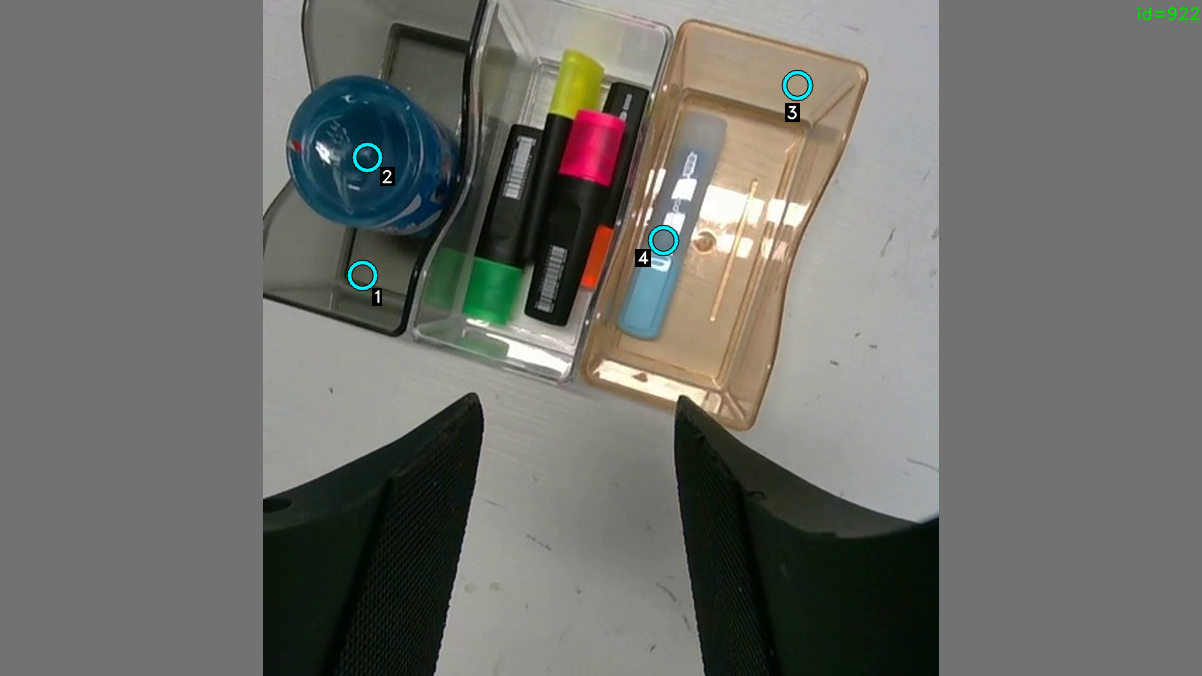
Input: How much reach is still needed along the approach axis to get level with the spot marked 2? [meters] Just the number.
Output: 0.127
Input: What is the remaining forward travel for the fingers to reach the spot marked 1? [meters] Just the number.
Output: 0.149
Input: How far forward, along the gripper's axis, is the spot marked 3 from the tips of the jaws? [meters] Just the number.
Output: 0.171
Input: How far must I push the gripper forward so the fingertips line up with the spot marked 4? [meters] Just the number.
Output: 0.139
